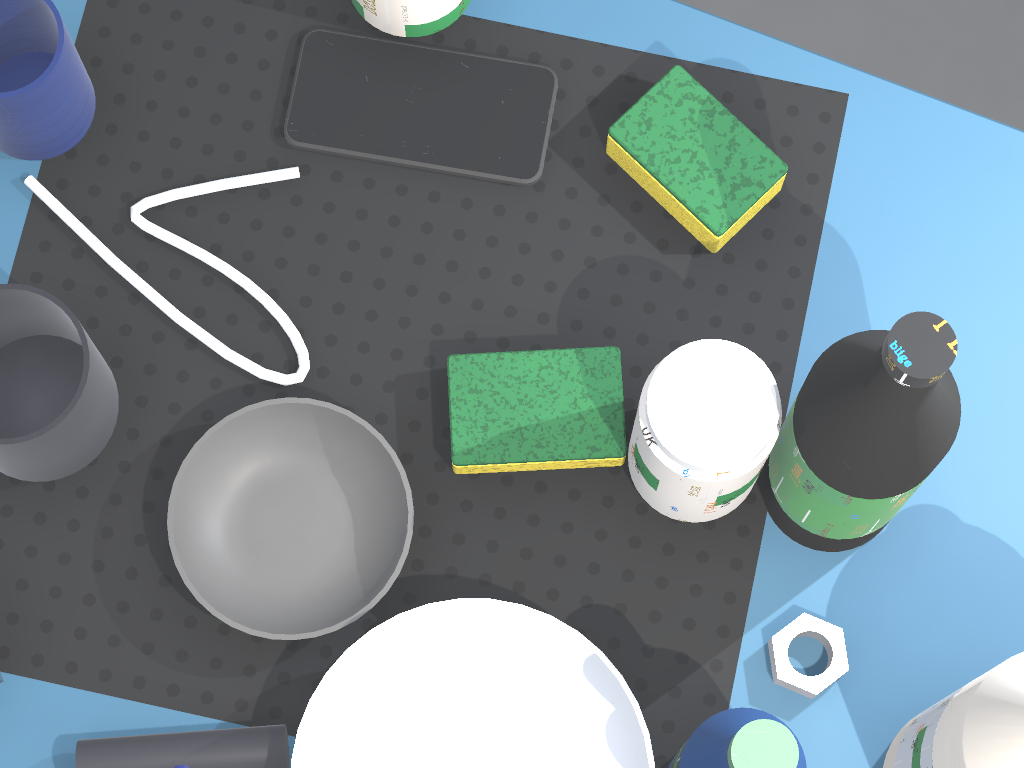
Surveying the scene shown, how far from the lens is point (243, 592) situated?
50.63 inches

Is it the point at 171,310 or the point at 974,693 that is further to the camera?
the point at 171,310

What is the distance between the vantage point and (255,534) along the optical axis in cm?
129.9

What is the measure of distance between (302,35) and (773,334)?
1.057ft

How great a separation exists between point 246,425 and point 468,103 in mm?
227

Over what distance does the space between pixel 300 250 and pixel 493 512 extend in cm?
18.6

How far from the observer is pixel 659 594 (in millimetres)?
1296

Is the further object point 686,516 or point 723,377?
point 686,516

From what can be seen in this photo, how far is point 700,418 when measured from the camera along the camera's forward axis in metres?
1.179

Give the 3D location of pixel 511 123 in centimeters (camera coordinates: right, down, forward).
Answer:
(0.0, -14.8, 135.2)

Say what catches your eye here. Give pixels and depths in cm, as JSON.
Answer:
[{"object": "jar", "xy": [703, 430], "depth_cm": 117.7}, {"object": "sponge", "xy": [695, 158], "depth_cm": 131.7}]

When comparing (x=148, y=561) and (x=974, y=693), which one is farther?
(x=148, y=561)

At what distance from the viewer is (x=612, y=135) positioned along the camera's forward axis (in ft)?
4.333

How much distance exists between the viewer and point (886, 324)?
52.48 inches

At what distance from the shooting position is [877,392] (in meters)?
1.064

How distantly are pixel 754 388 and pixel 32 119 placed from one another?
0.425 metres

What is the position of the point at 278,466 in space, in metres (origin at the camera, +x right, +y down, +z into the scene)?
(-0.129, 0.045, 1.308)

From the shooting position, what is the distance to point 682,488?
121.9cm
